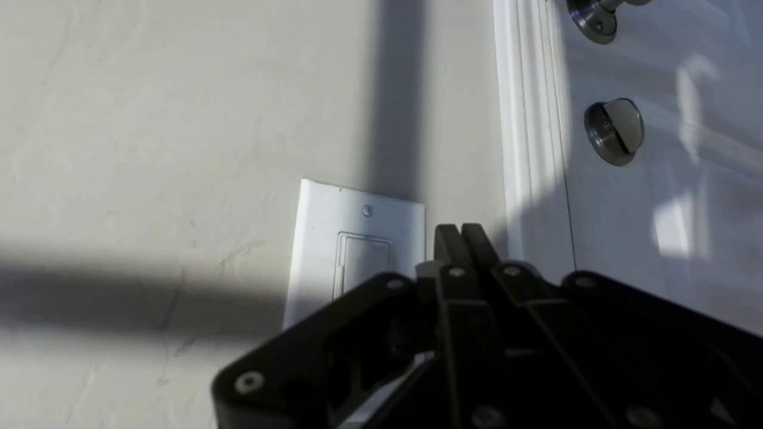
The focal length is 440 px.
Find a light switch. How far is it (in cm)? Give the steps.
Pixel: (361, 255)
Edge pixels: (336, 265), (394, 271)
Size in the image = sqrt((394 - 336)**2 + (271 - 265)**2) = 58 px
True size ~ 3.5 cm
Depth = focal length * true size / size in the image = 440 * 3.5 / 58 = 26.6 cm
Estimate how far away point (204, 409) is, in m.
0.079
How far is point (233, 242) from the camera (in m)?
0.231
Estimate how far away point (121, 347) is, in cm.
19.7
